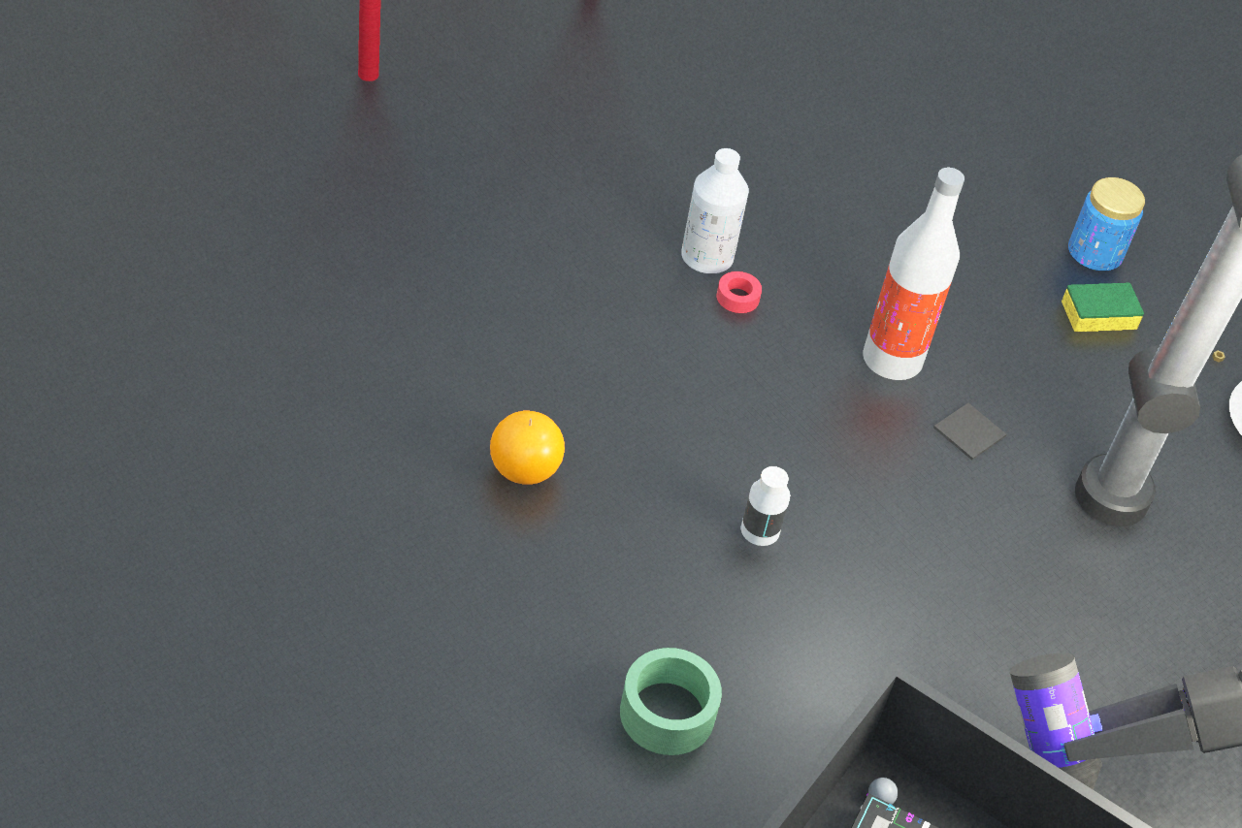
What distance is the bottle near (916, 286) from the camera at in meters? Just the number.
2.27
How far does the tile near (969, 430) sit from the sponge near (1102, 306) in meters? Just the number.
0.28
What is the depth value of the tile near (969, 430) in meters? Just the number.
2.34
